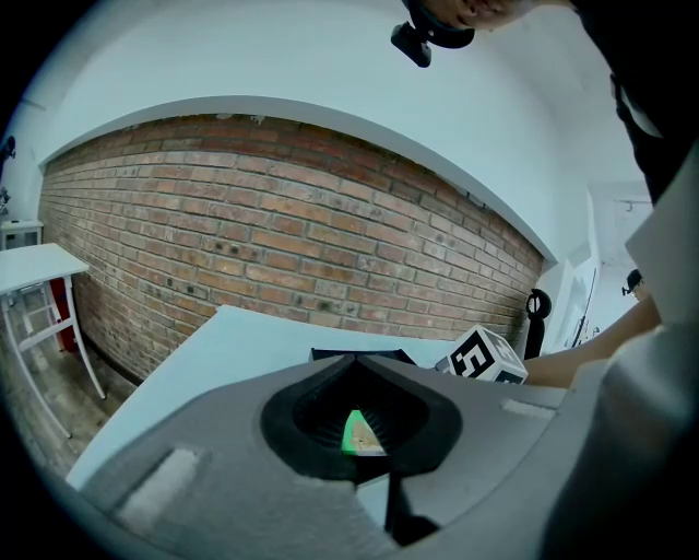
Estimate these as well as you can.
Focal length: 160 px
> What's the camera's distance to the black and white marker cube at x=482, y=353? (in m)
0.139 m.
